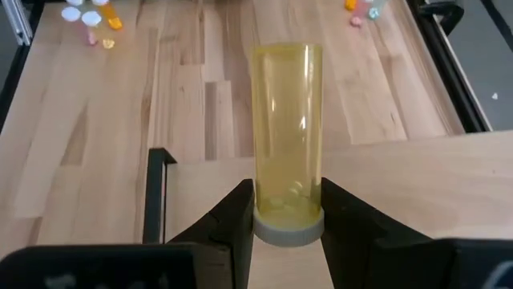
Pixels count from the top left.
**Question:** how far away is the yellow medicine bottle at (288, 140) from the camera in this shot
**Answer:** About 0.09 meters.

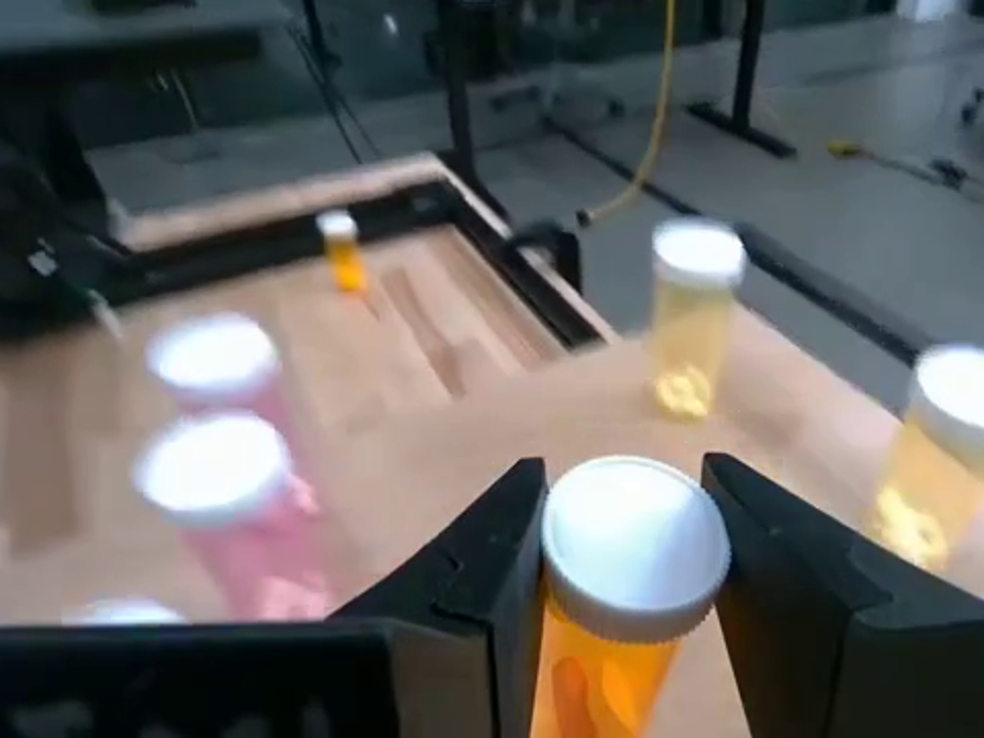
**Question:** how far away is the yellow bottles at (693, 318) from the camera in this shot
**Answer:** About 0.21 meters.

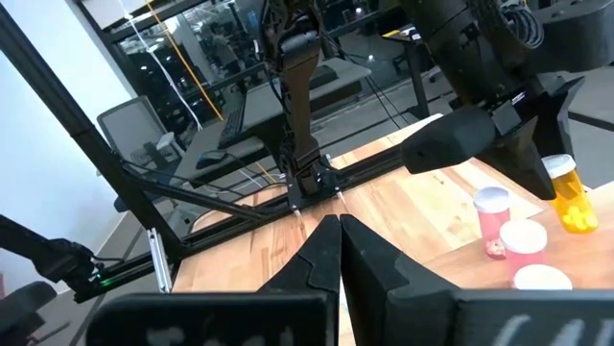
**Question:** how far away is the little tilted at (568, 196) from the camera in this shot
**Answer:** About 0.26 meters.

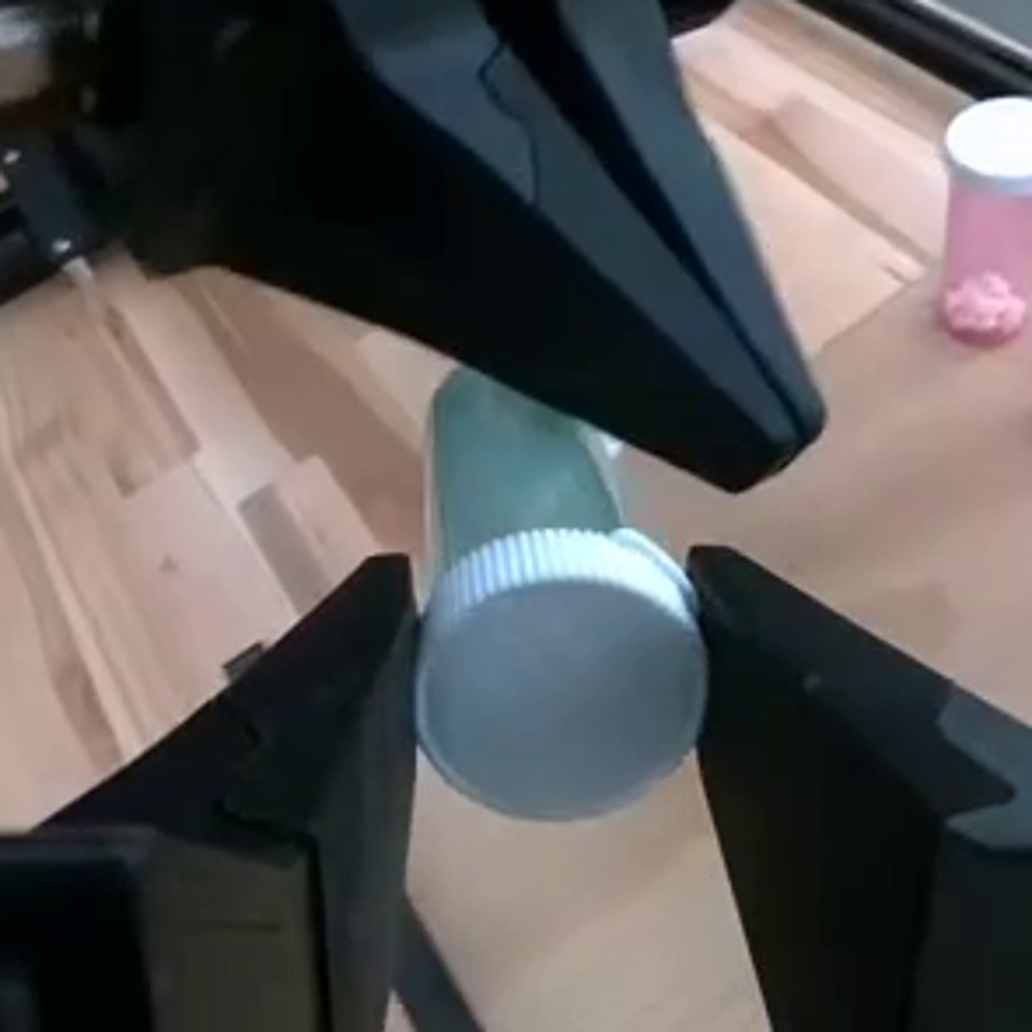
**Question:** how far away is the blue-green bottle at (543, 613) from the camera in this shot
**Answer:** About 0.09 meters.

